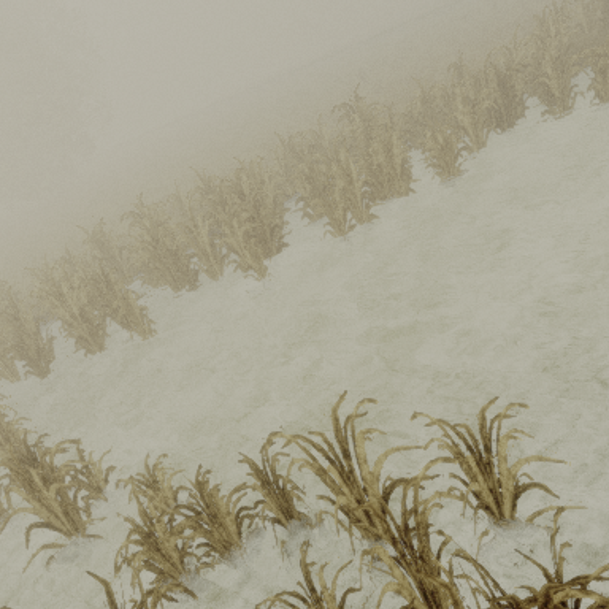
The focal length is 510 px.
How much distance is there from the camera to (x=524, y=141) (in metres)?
12.0

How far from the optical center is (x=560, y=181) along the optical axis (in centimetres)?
1001

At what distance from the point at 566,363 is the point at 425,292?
2.73 m

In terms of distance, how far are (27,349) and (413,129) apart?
10354 millimetres

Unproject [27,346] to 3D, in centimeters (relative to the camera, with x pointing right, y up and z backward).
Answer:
(-543, -81, -953)

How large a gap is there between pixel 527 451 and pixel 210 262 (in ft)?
24.0

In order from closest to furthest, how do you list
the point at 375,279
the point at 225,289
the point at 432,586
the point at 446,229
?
the point at 432,586, the point at 375,279, the point at 446,229, the point at 225,289

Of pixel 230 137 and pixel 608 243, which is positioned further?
pixel 230 137

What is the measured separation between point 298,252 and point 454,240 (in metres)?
3.34

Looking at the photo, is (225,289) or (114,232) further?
(114,232)

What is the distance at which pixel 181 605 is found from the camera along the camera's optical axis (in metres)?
5.14

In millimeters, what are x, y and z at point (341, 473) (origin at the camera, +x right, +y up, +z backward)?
(276, -1309, -4033)

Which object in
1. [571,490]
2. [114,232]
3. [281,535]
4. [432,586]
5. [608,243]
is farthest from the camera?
[114,232]

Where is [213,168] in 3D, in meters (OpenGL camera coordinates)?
(-3.82, 5.64, -20.60)

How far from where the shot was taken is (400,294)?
28.6 feet

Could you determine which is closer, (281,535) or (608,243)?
(281,535)

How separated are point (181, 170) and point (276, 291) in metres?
14.5

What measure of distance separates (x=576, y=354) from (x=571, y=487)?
187 centimetres

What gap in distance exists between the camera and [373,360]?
7420 millimetres

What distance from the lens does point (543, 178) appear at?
1035cm

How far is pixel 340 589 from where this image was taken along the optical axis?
15.5 feet

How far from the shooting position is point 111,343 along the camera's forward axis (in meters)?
10.6

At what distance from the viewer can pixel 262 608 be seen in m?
4.82
